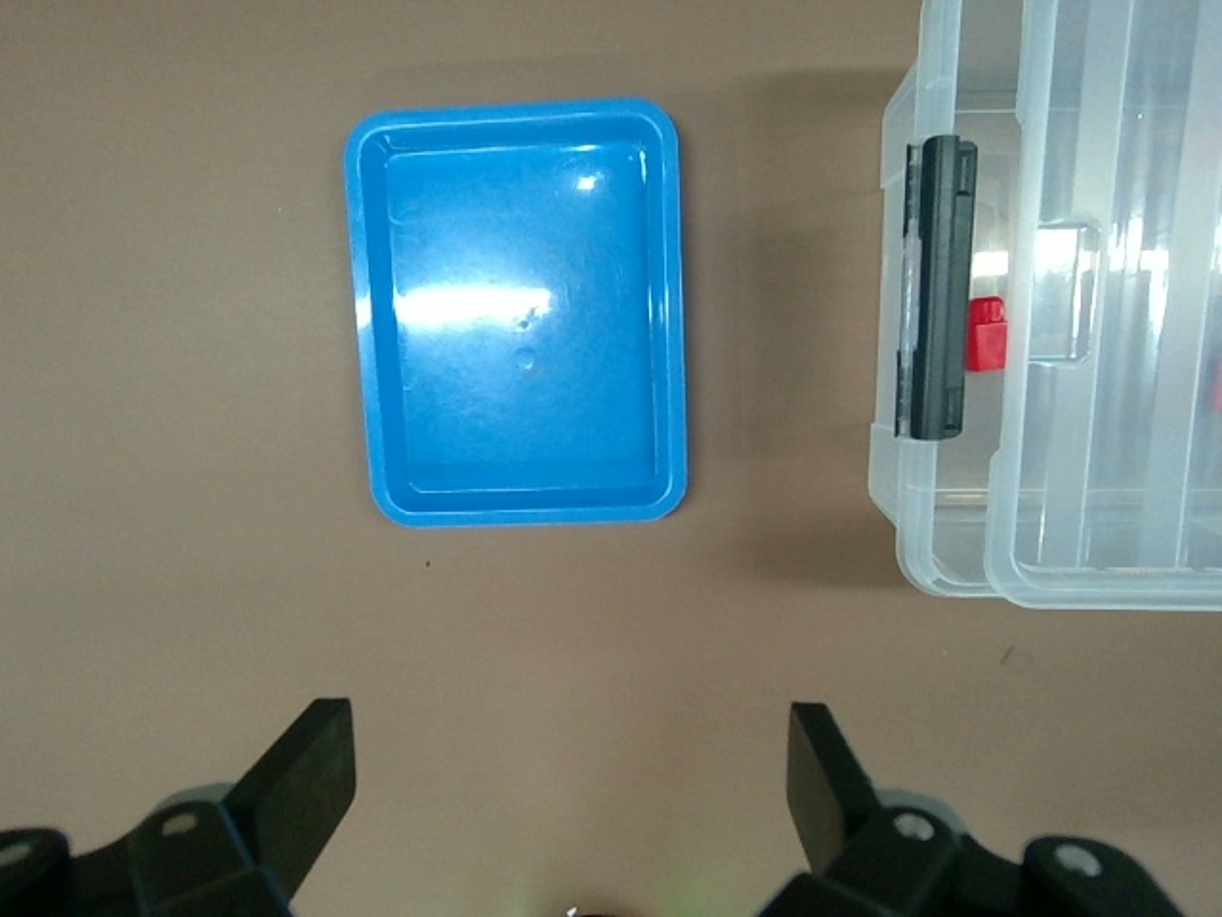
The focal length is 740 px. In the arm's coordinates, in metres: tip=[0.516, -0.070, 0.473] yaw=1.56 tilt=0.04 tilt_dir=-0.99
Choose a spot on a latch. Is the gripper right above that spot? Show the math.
Latch: pixel (938, 289)
Spot straight below the gripper: (626, 476)
Error right in the image: about 0.193 m
Error up in the image: about 0.131 m
Image right, in the arm's axes = (cos(yaw), sin(yaw)) = (cos(1.56), sin(1.56)) = (0.011, 1.000)
Image up, in the arm's axes = (-sin(yaw), cos(yaw)) = (-1.000, 0.011)
Move = error right * image right + error up * image up = 0.193 * (0.011, 1.000) + 0.131 * (-1.000, 0.011) = (-0.129, 0.194) m
Target = tip + move = (0.516, -0.070) + (-0.129, 0.194) = (0.387, 0.124) m
Length of the move = sqrt((-0.129)^2 + 0.194^2) = 0.233 m
Lined up (within 0.02 m)? 0.233 >= 0.02, so no
